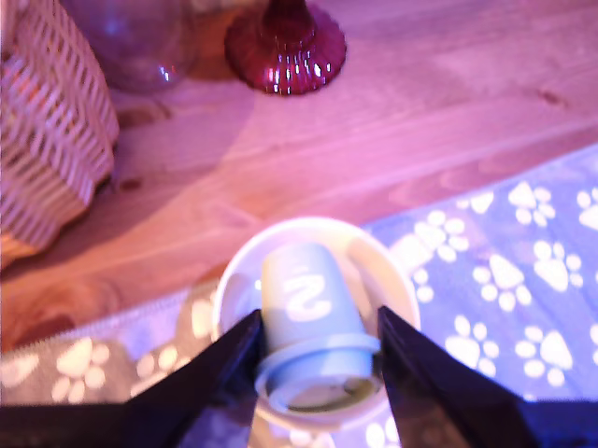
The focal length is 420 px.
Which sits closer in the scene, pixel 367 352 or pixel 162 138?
pixel 367 352

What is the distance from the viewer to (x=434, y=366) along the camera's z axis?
3.50 inches

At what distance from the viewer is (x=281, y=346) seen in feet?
0.358

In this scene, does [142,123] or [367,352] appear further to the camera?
[142,123]

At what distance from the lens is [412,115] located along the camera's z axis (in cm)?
30.9

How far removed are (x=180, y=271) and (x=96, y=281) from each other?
48 mm

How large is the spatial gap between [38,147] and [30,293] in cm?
9.6

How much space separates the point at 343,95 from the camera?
1.025 feet

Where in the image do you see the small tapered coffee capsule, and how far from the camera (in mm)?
[308, 322], 110 mm

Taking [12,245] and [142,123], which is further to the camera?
[142,123]

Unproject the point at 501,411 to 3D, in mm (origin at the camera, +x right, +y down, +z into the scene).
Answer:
(27, 25, 57)

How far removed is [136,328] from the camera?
0.233m

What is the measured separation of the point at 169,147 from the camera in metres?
0.285

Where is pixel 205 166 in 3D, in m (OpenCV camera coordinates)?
(-0.065, -0.041, 0.281)

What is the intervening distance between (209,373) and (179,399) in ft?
0.036

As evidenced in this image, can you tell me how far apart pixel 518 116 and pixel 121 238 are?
11.38 inches

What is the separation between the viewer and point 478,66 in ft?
1.087

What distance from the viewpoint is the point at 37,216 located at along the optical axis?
0.209 metres
